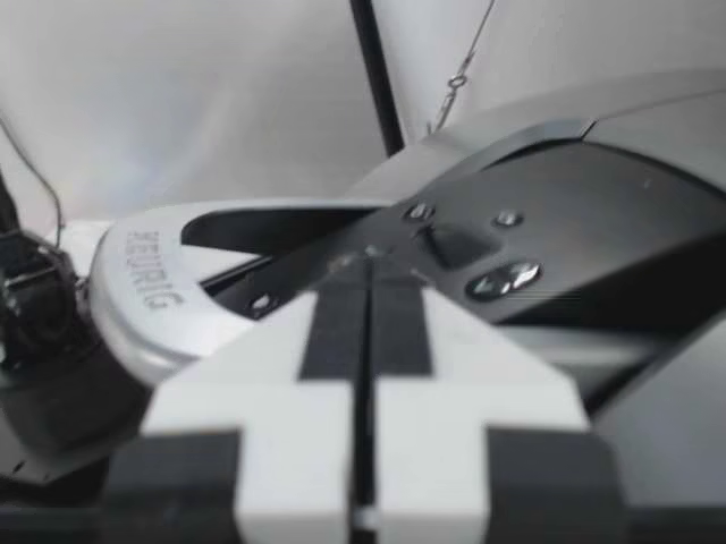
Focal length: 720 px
**depth from camera for the point at (62, 92)
Round it. Say it as you would aloud.**
thirty-four inches

**what is distance between the point at (103, 213) and the point at (161, 52)
Round it. Say it as you would aloud.**
eleven inches

**Guess how far the point at (448, 59) is from the lens. Round it. Say it as you would aloud.**
twenty-six inches

